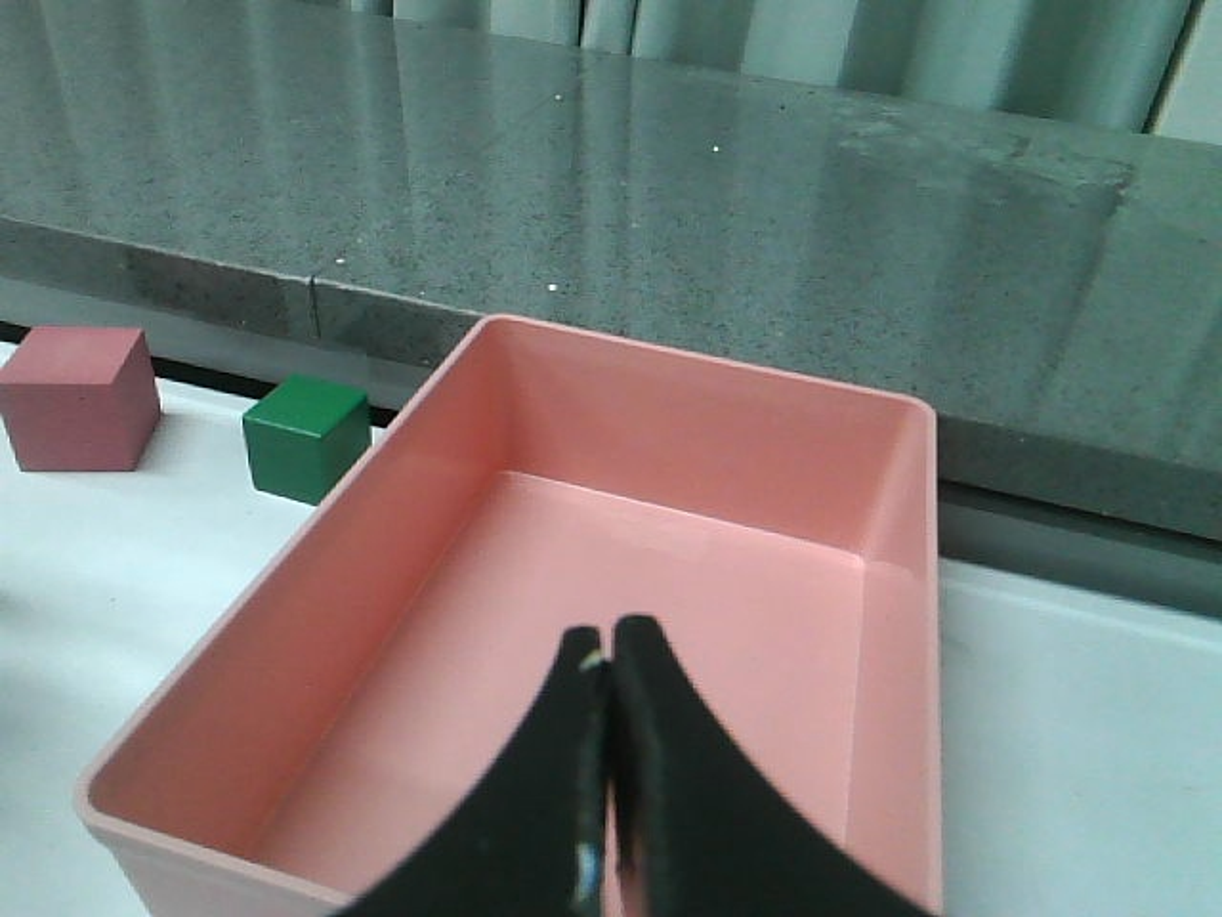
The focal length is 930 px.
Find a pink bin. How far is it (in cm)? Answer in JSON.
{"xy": [569, 476], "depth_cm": 53.4}
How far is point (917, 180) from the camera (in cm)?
76.8
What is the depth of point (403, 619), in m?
0.441
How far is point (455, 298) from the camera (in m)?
0.524
